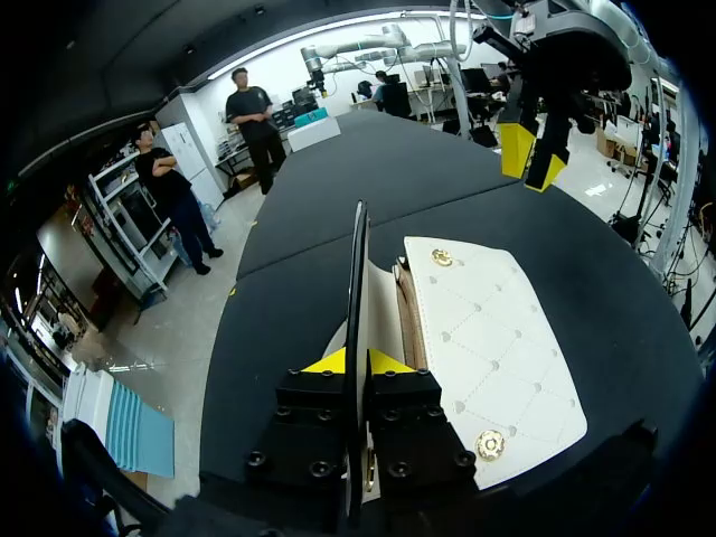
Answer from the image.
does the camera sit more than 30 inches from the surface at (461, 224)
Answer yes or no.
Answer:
no
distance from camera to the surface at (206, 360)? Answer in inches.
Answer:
55.1 inches
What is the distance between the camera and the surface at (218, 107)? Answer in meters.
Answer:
3.771 meters
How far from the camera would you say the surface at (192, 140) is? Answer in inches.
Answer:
143.3 inches
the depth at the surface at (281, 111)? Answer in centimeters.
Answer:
399.8 centimeters
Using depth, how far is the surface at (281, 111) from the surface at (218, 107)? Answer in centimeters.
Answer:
160.2 centimeters
